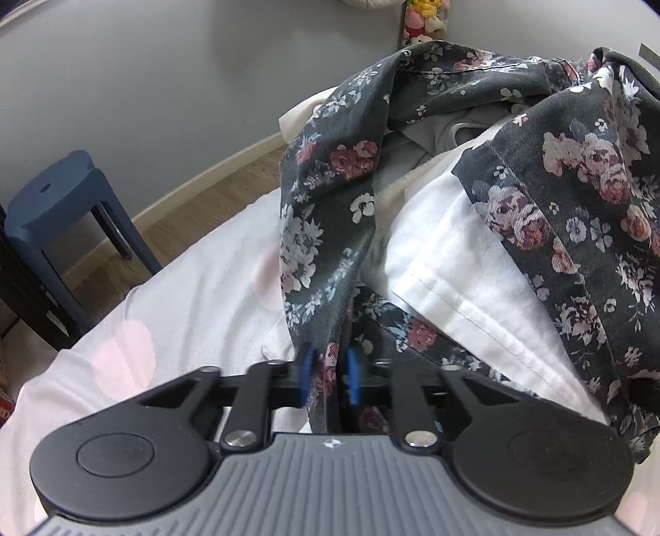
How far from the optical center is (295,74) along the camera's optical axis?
42.14 inches

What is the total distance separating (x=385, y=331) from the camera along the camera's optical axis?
0.153m

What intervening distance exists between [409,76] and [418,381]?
186mm

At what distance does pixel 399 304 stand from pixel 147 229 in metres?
1.089

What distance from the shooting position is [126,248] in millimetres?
848

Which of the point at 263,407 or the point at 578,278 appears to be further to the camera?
the point at 578,278

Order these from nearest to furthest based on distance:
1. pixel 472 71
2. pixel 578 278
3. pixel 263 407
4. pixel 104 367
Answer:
pixel 263 407
pixel 578 278
pixel 472 71
pixel 104 367

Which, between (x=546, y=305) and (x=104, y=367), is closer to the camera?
(x=546, y=305)

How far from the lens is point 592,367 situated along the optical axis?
0.102 metres

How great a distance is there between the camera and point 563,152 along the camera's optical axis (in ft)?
0.327

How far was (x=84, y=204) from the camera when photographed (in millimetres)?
407

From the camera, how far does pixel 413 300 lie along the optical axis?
146 mm

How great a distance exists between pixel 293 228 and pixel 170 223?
0.974 meters

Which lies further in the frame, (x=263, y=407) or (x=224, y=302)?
(x=224, y=302)

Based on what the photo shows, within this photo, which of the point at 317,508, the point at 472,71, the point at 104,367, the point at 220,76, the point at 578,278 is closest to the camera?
the point at 317,508

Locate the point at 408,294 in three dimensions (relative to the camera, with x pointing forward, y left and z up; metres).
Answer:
(0.148, -0.036, -0.009)

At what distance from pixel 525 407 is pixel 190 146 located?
114.4 centimetres

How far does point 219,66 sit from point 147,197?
520mm

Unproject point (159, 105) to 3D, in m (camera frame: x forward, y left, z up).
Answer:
(0.742, 0.555, 0.540)

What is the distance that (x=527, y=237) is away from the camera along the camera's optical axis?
0.117 m

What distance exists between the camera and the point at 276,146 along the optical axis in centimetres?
119.9

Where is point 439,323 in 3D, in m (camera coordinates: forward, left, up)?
(0.138, -0.050, -0.023)

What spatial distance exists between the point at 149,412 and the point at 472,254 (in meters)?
0.147
